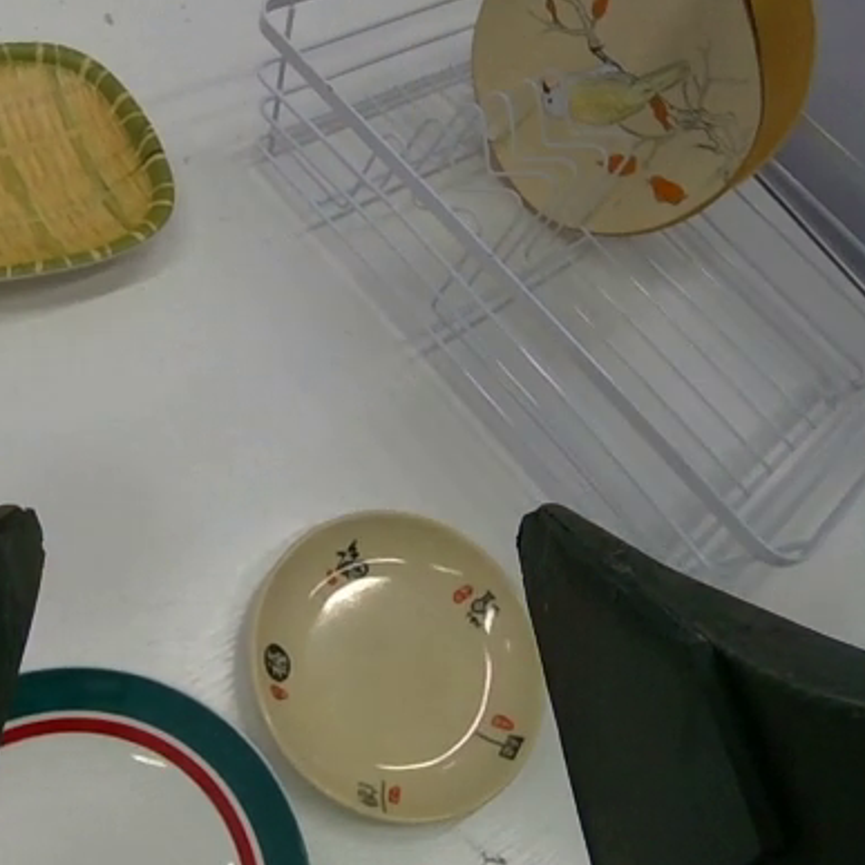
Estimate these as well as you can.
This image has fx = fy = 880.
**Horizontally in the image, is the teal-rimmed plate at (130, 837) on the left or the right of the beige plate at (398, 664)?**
left

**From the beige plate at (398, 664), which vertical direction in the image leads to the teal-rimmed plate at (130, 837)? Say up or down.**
down

